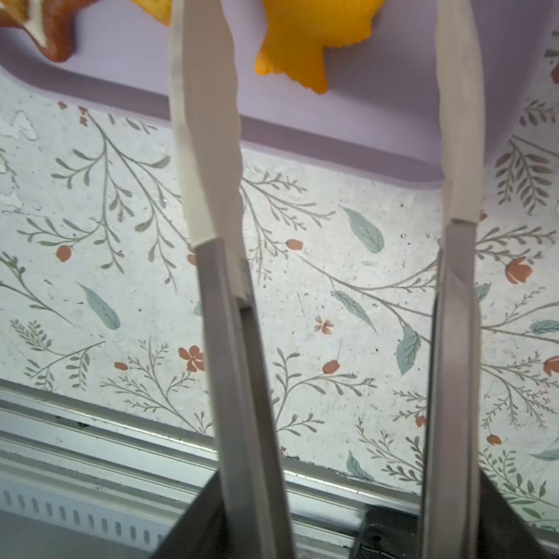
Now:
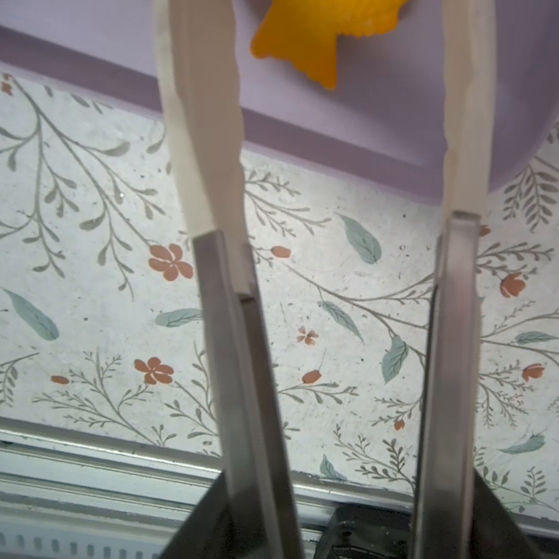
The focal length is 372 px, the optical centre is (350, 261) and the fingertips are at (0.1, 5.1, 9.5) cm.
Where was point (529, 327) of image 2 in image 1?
[543, 315]
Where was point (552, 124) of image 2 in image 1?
[528, 102]
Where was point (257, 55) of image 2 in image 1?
[260, 72]
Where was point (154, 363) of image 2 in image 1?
[194, 351]
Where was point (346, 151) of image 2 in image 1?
[344, 148]
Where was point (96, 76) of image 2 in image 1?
[144, 104]
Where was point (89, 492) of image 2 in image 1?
[144, 477]
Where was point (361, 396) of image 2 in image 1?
[379, 388]
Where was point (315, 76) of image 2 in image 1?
[309, 85]
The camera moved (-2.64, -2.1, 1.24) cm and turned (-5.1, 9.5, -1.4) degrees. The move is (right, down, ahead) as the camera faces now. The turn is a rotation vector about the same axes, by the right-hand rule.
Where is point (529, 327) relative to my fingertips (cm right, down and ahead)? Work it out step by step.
In image 1: (543, 315)
Lens distortion: small
Without the rotation = (543, 315) rotated by (5.1, -9.5, 1.4) degrees = (468, 283)
Disparity in x = 468 − 529 = -61 px
Pixels from centre = 468 − 350 = 118 px
Depth = (focal length × move right − pixels from centre × move ahead) ÷ disparity = (372 × (-2.64) − 118 × 1.24) ÷ (-61) = (-982.08 − 146.32) ÷ (-61) = -1128.4 ÷ (-61) = 18.5 cm
Right of the camera ≈ 9.0 cm
Down from the camera ≈ 3.0 cm
From the fingertips = (right, down, depth) − fingertips = (9.0, 3.0, 18.5) − (0.1, 5.1, 9.5) = (8.9, -2.1, 9.0) cm
Between the fingers? no
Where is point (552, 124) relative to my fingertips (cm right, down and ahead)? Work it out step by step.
In image 1: (528, 102)
Lens distortion: small
Without the rotation = (528, 102) rotated by (5.1, -9.5, 1.4) degrees = (467, 77)
Disparity in x = 467 − 552 = -85 px
Pixels from centre = 467 − 350 = 117 px
Depth = (focal length × move right − pixels from centre × move ahead) ÷ disparity = (372 × (-2.64) − 117 × 1.24) ÷ (-85) = (-982.08 − 145.08) ÷ (-85) = -1127.16 ÷ (-85) = 13.3 cm
Right of the camera ≈ 7.2 cm
Down from the camera ≈ -4.6 cm
From the fingertips = (right, down, depth) − fingertips = (7.2, -4.6, 13.3) − (0.1, 5.1, 9.5) = (7.1, -9.7, 3.8) cm
Between the fingers? no
